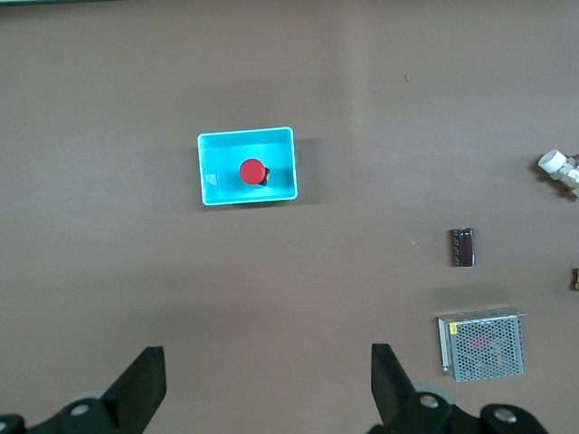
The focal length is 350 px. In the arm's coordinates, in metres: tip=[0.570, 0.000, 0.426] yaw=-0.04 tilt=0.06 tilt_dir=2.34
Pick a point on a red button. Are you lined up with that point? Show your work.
Red button: at (251, 171)
Where the gripper would land: (297, 244)
Error right in the image ~ -0.062 m
Error up in the image ~ 0.119 m
Image right, in the arm's axes = (cos(yaw), sin(yaw)) = (cos(-0.04), sin(-0.04)) = (0.999, -0.040)
Image up, in the arm's axes = (-sin(yaw), cos(yaw)) = (0.040, 0.999)
Move = error right * image right + error up * image up = -0.062 * (0.999, -0.040) + 0.119 * (0.040, 0.999) = (-0.057, 0.121) m
Goal = tip + move = (0.570, 0.000) + (-0.057, 0.121) = (0.513, 0.121) m
Distance to move = sqrt((-0.057)**2 + 0.121**2) = 0.134 m
Lined up (within 0.02 m)? 0.134 >= 0.02, so no
